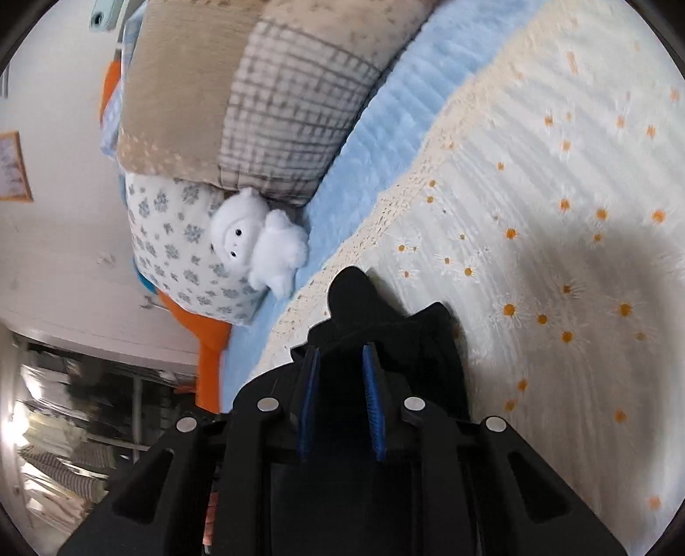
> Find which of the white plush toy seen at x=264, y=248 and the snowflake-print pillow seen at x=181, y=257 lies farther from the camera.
The snowflake-print pillow
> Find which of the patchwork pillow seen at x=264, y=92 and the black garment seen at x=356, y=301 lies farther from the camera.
The patchwork pillow
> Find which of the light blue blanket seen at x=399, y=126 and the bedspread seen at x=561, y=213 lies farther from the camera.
The light blue blanket
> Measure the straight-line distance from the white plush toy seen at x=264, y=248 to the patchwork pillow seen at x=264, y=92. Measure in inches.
8.3 in
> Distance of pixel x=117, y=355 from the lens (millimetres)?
1105 mm
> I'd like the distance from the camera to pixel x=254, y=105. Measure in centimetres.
23.4 cm
